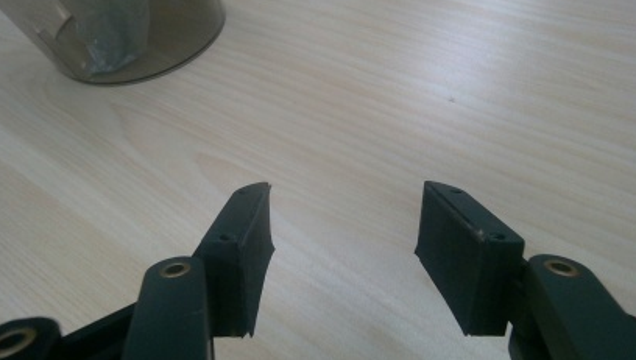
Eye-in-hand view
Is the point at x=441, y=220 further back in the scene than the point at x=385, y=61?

No.

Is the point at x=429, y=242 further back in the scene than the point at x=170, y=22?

No.

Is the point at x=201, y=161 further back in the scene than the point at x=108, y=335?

Yes.

